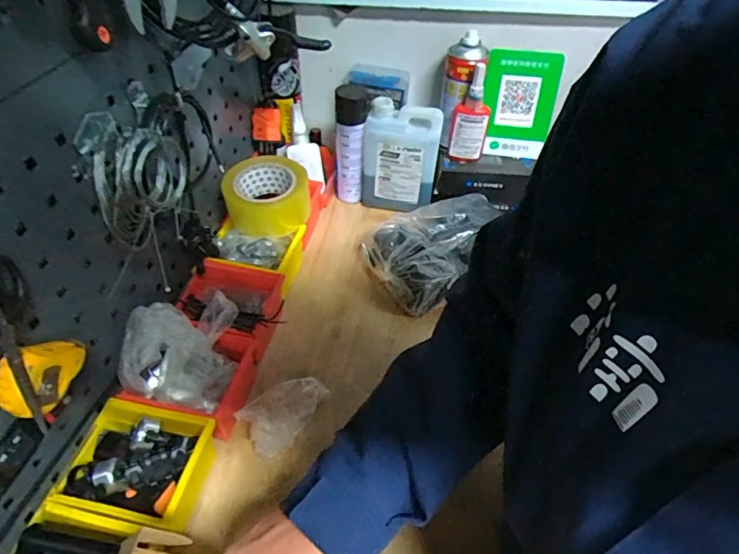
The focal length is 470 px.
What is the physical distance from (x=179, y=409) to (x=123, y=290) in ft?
0.490

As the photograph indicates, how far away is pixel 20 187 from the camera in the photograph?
1.216 ft

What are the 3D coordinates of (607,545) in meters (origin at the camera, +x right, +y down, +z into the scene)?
(0.104, 0.117, 0.207)

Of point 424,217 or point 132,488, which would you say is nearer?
point 132,488

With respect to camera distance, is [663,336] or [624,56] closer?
[663,336]

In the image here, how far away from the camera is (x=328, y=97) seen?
836 mm

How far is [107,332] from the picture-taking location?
50.9 cm

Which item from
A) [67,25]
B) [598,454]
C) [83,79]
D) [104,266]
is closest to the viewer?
[598,454]

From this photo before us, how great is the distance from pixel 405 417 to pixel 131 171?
0.325 metres

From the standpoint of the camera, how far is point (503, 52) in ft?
2.325

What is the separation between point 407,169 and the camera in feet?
2.499

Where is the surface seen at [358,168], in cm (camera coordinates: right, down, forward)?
(-1.8, -18.2, 79.4)

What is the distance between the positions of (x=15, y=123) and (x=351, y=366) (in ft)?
1.388

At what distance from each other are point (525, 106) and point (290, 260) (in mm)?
444

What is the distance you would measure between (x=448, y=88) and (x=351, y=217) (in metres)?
0.256

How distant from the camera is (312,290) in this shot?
2.317 ft

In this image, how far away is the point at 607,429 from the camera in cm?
21.7

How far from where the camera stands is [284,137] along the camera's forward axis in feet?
2.693

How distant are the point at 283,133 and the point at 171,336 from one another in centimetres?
45.9

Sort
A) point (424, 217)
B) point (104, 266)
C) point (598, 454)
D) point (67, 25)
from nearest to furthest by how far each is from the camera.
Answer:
point (598, 454), point (67, 25), point (104, 266), point (424, 217)

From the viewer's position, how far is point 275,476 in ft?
1.678

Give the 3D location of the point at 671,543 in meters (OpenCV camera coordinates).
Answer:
(0.119, 0.105, 0.187)

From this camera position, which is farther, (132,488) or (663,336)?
(132,488)
